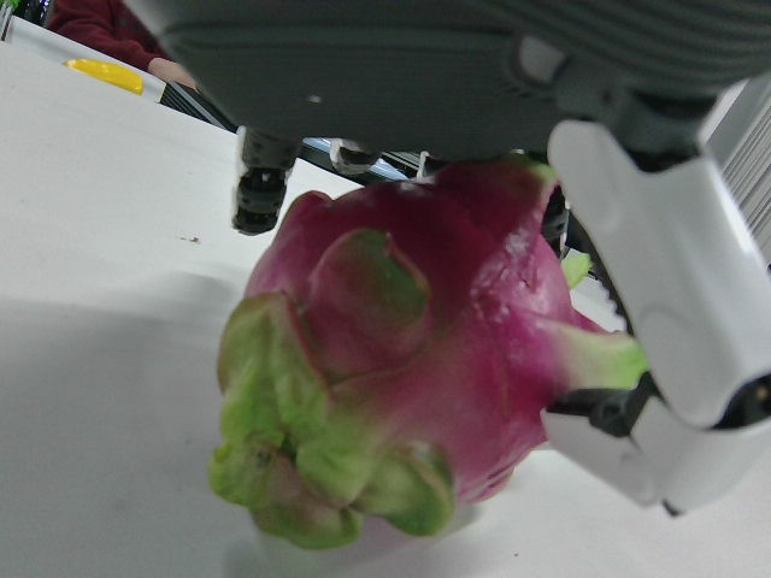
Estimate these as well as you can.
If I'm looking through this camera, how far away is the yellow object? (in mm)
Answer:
661mm
